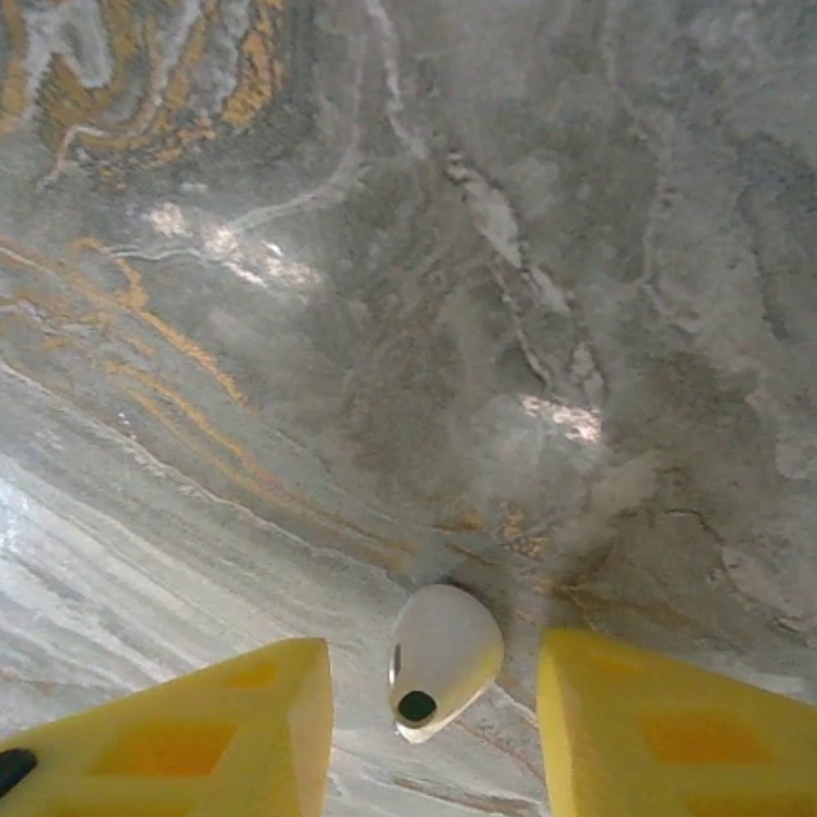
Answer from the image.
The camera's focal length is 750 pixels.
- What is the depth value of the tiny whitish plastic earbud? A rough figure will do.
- 3 in.
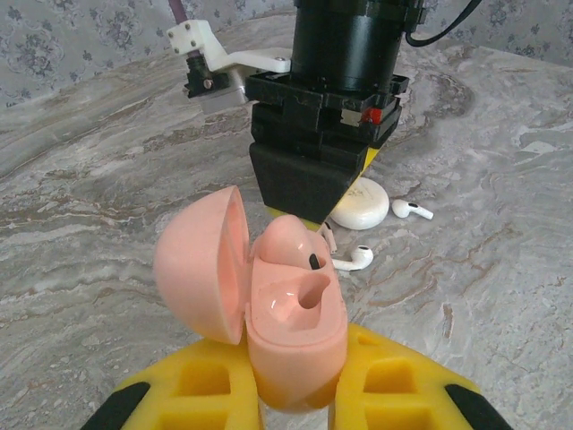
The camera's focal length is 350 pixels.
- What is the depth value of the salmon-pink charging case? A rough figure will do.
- 3 in.
